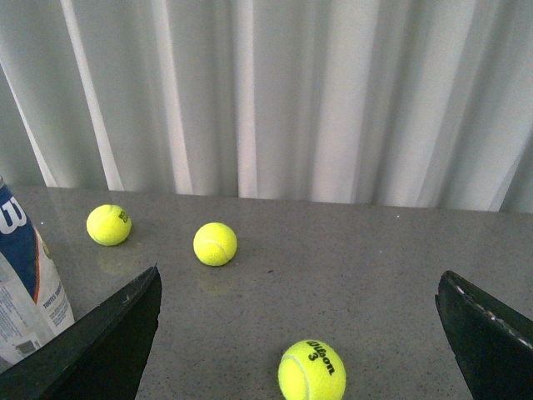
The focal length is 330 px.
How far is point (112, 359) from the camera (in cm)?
7.4
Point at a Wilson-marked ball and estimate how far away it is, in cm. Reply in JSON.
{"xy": [311, 369], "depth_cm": 31.0}
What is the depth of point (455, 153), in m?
0.669
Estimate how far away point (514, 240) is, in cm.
60.5
